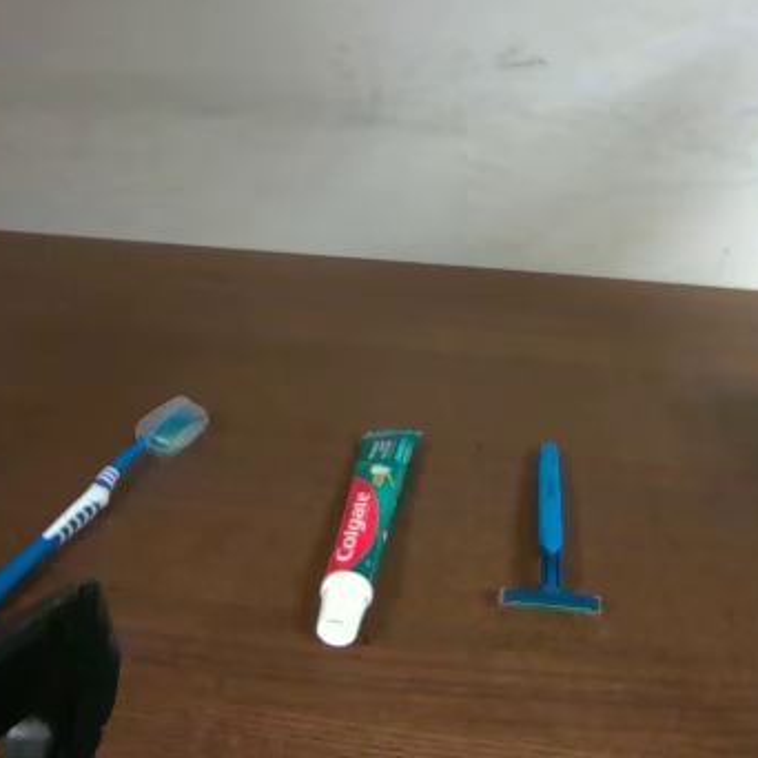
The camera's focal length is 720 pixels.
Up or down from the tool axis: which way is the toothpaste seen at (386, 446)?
Down.
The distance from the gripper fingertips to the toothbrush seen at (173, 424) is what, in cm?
Around 34cm.
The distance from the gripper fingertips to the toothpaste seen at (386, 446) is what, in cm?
Around 29cm.
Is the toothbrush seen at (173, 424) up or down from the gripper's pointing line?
Down.
